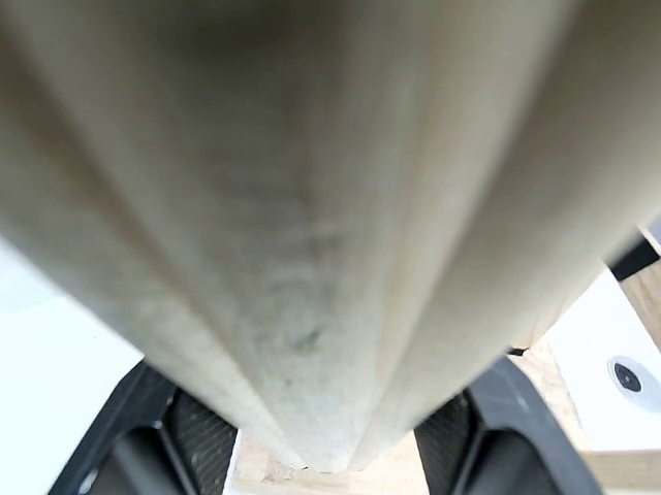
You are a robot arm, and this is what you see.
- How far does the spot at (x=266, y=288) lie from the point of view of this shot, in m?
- Approximately 0.047 m.
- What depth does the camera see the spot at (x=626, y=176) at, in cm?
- Approximately 4.1 cm.
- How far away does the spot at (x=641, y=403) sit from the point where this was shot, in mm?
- Approximately 272 mm.
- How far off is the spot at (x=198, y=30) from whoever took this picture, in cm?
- Approximately 3.5 cm.
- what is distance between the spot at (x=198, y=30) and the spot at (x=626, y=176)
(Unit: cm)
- Approximately 5.6 cm.
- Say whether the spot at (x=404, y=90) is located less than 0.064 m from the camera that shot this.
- Yes.
